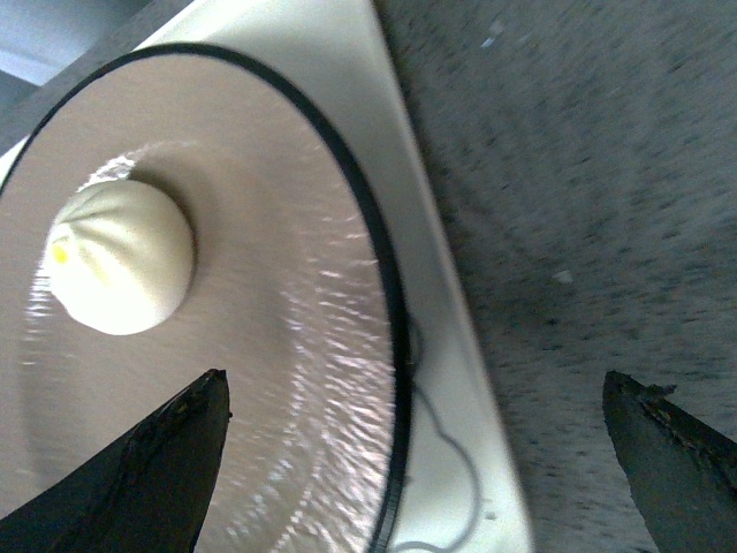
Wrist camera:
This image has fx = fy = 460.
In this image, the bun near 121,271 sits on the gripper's left.
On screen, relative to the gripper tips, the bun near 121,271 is higher.
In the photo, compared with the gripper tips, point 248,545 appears lower.
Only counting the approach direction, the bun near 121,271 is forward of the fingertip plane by 0.069 m.
